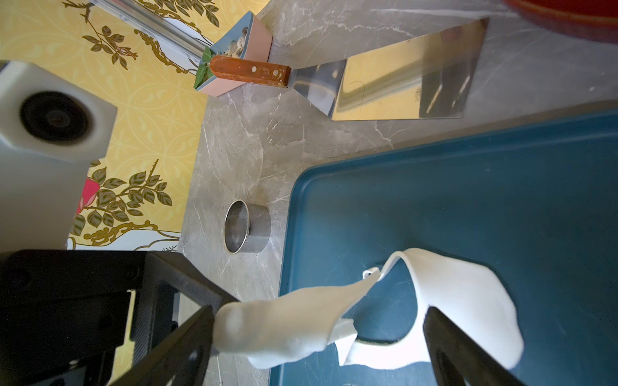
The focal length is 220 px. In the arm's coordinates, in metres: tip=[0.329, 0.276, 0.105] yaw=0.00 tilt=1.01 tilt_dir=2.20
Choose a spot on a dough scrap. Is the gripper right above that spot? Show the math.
Dough scrap: pixel (468, 300)
Spot straight below the gripper: (342, 312)
Gap right in the image: about 0.041 m
Gap up in the image: about 0.002 m
Image right, in the arm's axes = (cos(yaw), sin(yaw)) = (cos(0.00), sin(0.00)) = (1.000, 0.000)
Image up, in the arm's axes = (-sin(yaw), cos(yaw)) = (0.000, 1.000)
Move = gap right * image right + gap up * image up = 0.041 * (1.000, 0.000) + 0.002 * (0.000, 1.000) = (0.041, 0.002) m
Target = tip + move = (0.329, 0.276) + (0.041, 0.002) = (0.370, 0.278) m
Distance to move = sqrt(0.041^2 + 0.002^2) = 0.041 m
Lined up (within 0.02 m)? 0.041 >= 0.02, so no
